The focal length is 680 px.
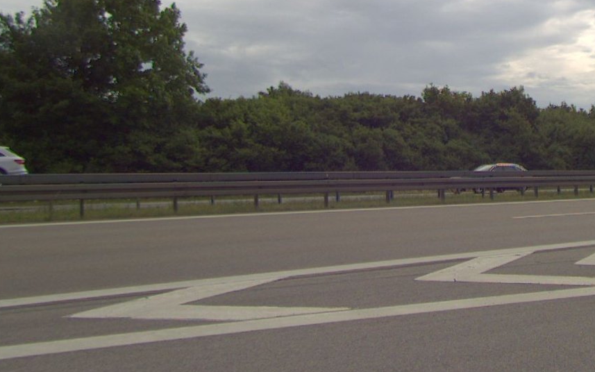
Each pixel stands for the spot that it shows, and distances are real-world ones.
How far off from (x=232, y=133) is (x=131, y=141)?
5.28 m

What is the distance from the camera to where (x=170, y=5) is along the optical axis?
128ft

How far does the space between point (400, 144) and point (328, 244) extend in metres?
31.6

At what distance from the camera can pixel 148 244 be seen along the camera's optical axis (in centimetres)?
1053

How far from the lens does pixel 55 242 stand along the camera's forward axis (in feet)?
35.1

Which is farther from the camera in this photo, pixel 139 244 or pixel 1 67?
pixel 1 67

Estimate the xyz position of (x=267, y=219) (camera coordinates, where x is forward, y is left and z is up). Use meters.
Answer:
(13.76, 0.54, -0.63)

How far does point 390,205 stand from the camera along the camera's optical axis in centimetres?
1722

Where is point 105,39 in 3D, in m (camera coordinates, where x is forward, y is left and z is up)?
(35.25, 9.20, 6.93)

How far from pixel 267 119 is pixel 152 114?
20.0 feet

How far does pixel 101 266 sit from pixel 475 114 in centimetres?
4468

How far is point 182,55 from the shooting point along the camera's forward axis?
1556 inches

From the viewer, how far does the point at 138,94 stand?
39.5 metres

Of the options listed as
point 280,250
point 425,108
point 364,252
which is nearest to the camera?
point 364,252

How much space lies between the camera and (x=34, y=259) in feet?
30.7

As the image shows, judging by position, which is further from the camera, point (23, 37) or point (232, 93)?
point (232, 93)

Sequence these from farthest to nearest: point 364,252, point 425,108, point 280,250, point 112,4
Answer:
point 425,108, point 112,4, point 280,250, point 364,252

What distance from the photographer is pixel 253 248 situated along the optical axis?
9772 millimetres

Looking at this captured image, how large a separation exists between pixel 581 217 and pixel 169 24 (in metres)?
29.5

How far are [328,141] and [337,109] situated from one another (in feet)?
17.9

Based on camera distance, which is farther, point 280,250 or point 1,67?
point 1,67

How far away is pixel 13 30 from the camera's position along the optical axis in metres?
34.9

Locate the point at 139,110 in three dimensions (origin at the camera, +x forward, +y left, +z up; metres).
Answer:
(35.73, 7.69, 3.63)
